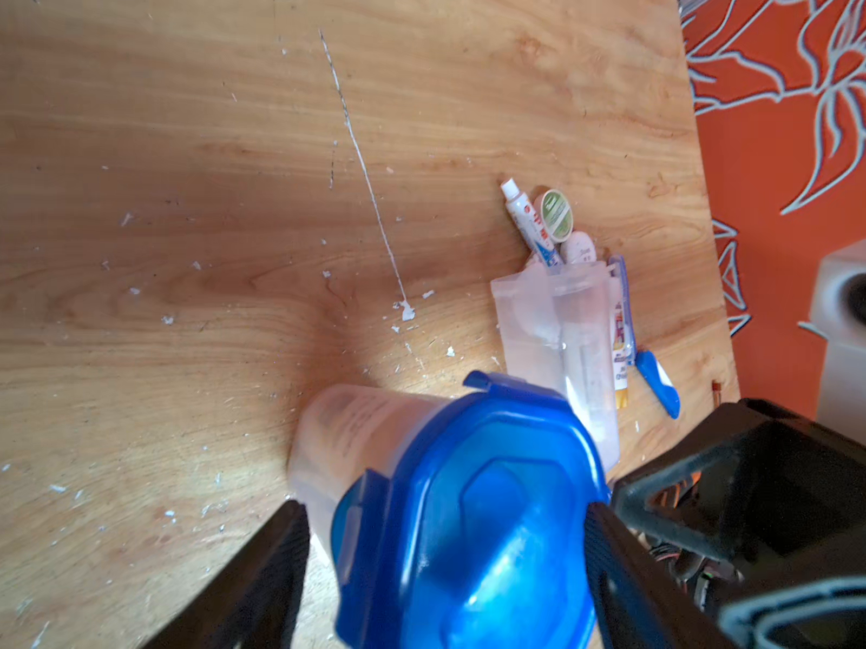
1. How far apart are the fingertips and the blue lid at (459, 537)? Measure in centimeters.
Distance is 0.6cm.
